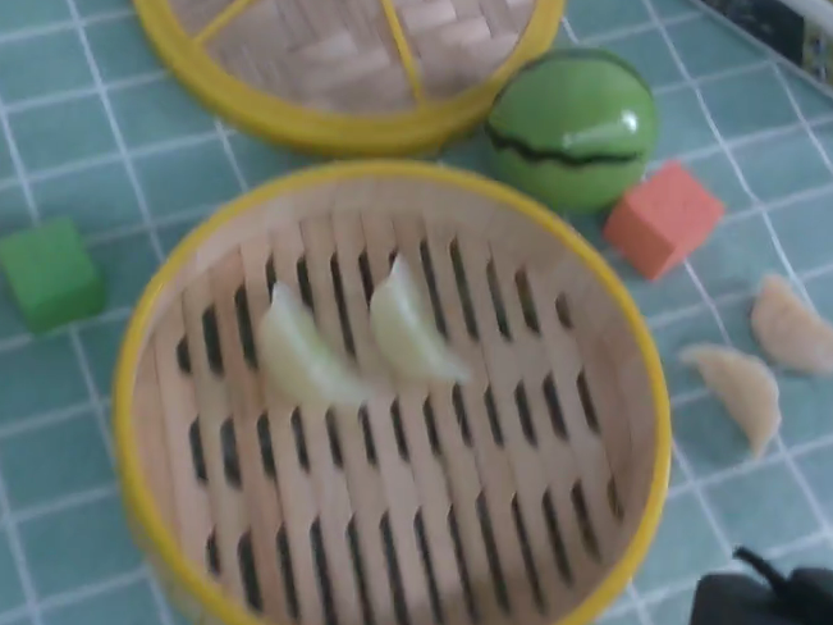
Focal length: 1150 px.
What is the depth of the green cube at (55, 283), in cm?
48.3
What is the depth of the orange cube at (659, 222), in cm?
49.3
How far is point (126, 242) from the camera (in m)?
0.53
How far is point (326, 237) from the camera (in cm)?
50.7
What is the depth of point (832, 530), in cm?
50.8
